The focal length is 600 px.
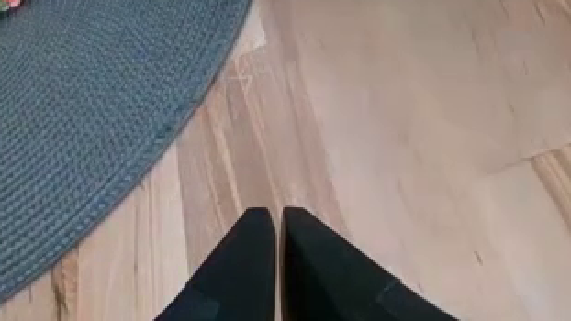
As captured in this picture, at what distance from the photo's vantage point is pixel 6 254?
8.96 inches

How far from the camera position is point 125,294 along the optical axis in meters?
0.198

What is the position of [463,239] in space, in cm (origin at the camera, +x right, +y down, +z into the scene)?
(4.7, 2.1, 16.7)

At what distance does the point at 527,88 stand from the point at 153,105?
13.7 centimetres

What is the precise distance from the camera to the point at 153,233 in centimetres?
20.7

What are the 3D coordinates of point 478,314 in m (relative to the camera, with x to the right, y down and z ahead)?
(0.047, 0.038, 0.156)

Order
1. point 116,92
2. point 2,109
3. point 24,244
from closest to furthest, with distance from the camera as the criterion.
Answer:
point 24,244 → point 116,92 → point 2,109

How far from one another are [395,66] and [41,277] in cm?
14.9

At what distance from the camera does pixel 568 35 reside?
0.613 feet

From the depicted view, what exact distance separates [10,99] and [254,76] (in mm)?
137

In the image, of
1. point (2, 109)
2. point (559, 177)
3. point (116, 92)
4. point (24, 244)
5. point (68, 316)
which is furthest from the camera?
point (2, 109)

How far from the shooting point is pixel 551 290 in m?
0.154

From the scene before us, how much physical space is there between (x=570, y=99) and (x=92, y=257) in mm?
161

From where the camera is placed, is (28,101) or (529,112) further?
(28,101)

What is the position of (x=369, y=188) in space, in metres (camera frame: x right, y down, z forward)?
(0.025, 0.008, 0.185)

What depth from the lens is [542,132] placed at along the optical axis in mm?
174

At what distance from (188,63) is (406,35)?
0.294 ft

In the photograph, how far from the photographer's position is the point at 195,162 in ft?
0.709

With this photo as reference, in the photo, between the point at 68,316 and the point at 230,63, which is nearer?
the point at 68,316

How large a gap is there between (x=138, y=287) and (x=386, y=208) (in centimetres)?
8.5

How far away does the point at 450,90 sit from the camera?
0.192 m

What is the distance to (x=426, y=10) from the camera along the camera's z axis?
21.3cm

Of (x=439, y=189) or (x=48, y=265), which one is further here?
(x=48, y=265)
